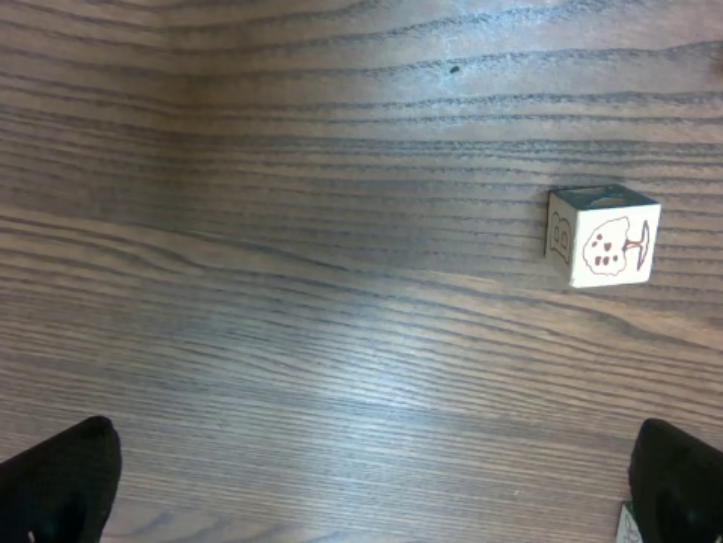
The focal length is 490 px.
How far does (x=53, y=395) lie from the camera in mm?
234

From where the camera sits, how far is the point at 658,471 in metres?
0.080

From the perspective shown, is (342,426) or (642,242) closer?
(642,242)

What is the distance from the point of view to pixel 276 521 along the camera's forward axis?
0.269m

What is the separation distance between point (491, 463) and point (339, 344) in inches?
4.23

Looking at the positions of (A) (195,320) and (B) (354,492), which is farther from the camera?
(B) (354,492)

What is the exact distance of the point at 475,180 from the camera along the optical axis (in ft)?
0.643

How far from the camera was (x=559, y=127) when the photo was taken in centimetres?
18.8

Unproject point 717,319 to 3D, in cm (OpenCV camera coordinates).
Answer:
(16.5, 2.2, 22.2)

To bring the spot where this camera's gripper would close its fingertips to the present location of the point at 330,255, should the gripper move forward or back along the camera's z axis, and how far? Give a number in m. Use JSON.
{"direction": "forward", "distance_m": 0.113}

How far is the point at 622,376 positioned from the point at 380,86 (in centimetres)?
17.7

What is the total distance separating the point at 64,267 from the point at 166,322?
0.047 m

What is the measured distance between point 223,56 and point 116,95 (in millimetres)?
43

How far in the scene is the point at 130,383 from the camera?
232 mm

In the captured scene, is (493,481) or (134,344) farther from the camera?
(493,481)

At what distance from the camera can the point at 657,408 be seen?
0.242 metres

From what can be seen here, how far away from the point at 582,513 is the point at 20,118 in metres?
0.330

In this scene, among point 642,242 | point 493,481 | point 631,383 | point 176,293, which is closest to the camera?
point 642,242

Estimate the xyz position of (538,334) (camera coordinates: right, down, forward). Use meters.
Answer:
(0.082, 0.029, 0.224)

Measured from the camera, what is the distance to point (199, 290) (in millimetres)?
213

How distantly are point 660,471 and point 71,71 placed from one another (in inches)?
8.35

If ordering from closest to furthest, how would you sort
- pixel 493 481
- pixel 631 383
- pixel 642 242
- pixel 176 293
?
1. pixel 642 242
2. pixel 176 293
3. pixel 631 383
4. pixel 493 481

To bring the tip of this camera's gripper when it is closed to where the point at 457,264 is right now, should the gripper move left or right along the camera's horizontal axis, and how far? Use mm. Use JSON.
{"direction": "right", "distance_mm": 41}

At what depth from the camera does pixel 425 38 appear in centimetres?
17.5

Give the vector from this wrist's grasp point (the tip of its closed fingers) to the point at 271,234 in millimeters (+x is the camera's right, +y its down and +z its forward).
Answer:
(-38, -49, 109)

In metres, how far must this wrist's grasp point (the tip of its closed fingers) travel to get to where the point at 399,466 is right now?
0.175

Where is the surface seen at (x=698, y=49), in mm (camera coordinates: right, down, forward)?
(125, -82, 177)
